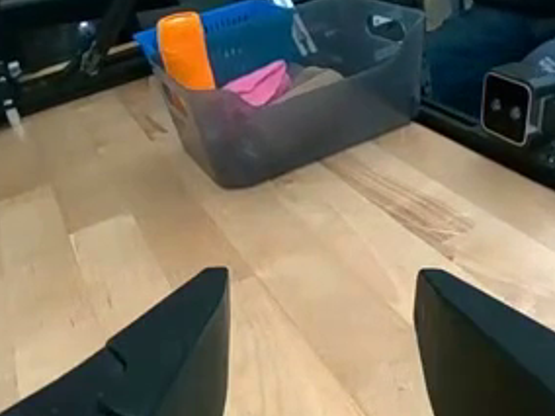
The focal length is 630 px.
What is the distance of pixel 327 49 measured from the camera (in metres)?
0.542

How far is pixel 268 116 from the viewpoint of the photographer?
0.430 metres

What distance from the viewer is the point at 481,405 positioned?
0.082 m

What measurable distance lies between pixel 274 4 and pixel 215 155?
17.6 centimetres

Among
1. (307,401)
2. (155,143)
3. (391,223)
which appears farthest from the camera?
(155,143)

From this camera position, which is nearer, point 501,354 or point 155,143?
point 501,354

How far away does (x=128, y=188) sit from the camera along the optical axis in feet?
1.521

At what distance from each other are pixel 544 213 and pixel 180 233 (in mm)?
216

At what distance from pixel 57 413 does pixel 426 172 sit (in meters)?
0.375

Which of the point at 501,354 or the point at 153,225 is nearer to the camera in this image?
the point at 501,354

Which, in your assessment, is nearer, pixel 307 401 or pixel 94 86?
pixel 307 401

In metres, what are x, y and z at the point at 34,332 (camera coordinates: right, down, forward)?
(-0.133, 0.068, 0.343)

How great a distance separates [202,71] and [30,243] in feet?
0.572

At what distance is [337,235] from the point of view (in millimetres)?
374

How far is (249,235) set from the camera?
389mm

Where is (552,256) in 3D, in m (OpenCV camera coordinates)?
(0.139, 0.025, 0.326)

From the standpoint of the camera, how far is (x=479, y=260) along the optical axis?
1.095 feet

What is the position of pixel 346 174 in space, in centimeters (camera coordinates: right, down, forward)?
(4.7, -2.3, 43.2)

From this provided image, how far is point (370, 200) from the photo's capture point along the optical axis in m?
0.399

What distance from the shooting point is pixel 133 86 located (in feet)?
2.208

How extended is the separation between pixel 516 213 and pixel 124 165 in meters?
0.297

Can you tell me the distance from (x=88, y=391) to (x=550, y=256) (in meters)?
0.306

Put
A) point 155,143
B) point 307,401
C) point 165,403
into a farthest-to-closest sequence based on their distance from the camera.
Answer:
point 155,143 → point 307,401 → point 165,403
